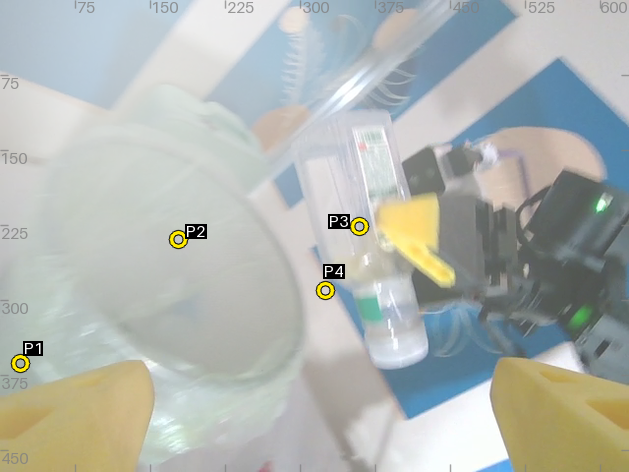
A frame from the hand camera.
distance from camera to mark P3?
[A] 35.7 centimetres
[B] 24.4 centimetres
B
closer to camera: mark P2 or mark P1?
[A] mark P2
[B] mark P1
B
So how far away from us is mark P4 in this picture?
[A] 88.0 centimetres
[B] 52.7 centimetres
A
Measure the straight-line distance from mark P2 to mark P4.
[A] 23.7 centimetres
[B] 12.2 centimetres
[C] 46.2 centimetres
C
